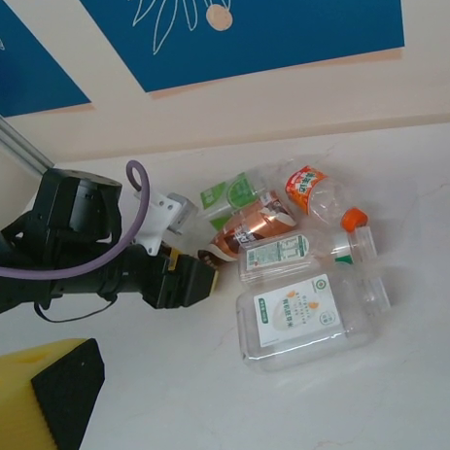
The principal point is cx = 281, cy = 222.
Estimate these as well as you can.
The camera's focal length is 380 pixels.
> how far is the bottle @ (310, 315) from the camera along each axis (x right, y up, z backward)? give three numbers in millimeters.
[30, -96, -397]
